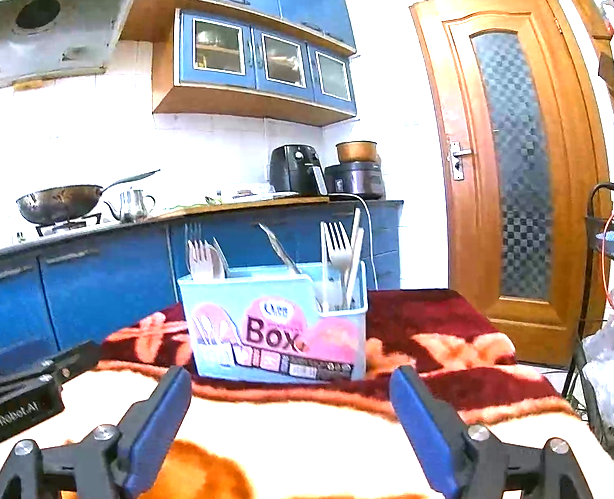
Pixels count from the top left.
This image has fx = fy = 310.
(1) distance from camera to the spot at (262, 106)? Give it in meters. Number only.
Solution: 1.43
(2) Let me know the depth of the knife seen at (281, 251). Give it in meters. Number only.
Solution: 0.33
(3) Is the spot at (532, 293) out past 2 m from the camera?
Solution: no
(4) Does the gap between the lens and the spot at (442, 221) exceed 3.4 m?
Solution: no
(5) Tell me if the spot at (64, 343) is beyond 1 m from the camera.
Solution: no
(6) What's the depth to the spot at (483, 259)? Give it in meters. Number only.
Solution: 1.29
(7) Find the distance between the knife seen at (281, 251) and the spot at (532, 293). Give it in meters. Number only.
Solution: 1.36
